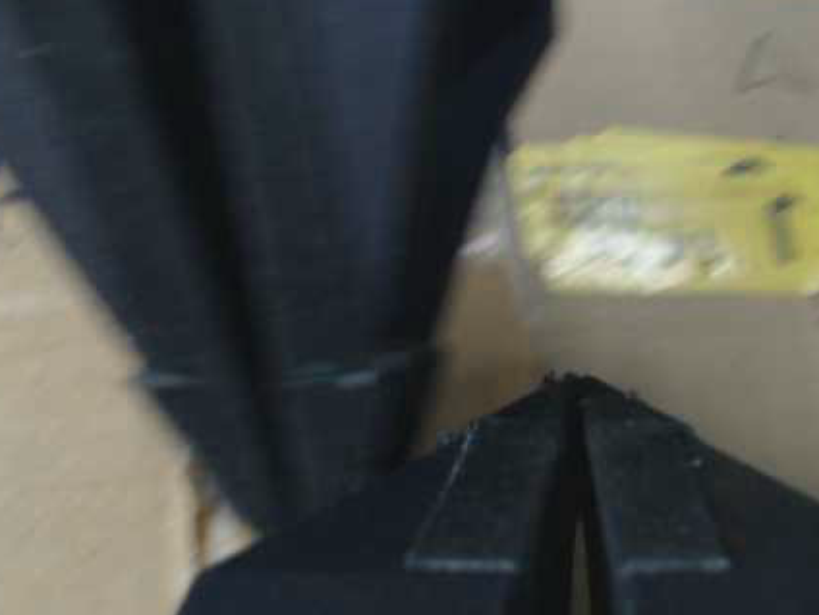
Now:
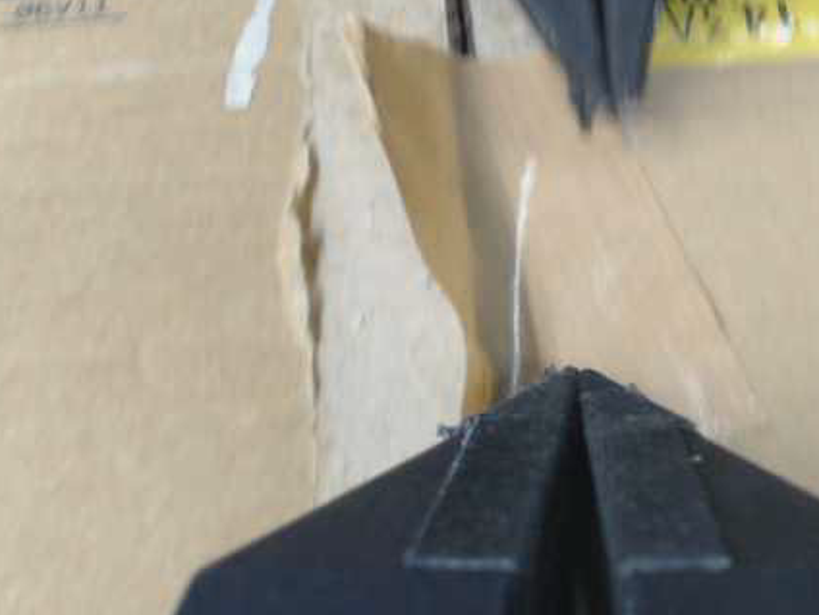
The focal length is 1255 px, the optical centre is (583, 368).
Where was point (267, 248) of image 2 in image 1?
[151, 509]
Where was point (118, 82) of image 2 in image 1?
[7, 315]
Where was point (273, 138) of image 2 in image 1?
hidden
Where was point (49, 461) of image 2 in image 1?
out of view
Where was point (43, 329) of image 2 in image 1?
out of view
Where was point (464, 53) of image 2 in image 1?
hidden
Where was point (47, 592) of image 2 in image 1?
out of view
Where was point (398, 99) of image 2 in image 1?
hidden
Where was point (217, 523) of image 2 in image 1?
out of view
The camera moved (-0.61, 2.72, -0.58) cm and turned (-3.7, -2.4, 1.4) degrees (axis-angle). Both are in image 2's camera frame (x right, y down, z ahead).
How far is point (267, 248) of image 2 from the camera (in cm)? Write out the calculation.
Same point in image 1: (151, 509)
Lens distortion: small
With the camera's turn undone = (151, 509) rotated by (3.7, 2.4, -1.4) degrees = (214, 436)
Parallax in y = 436 - 248 = 188 px
Pixels from centre = 436 - 368 = 68 px
Depth = (focal length * move down - pixels from centre * move ahead) / parallax = (1255 * 2.72 - 68 * (-0.58)) / 188 = (3413.6 - (-39.44)) / 188 = 3453.04 / 188 = 18.4 cm
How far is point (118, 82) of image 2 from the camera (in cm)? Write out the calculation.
Same point in image 1: (7, 315)
Lens distortion: small
With the camera's turn undone = (7, 315) rotated by (3.7, 2.4, -1.4) degrees = (65, 248)
Parallax in y = 248 - 82 = 166 px
Pixels from centre = 248 - 368 = -120 px
Depth = (focal length * move down - pixels from centre * move ahead) / parallax = (1255 * 2.72 - (-120) * (-0.58)) / 166 = (3413.6 - 69.6) / 166 = 3344 / 166 = 20.1 cm
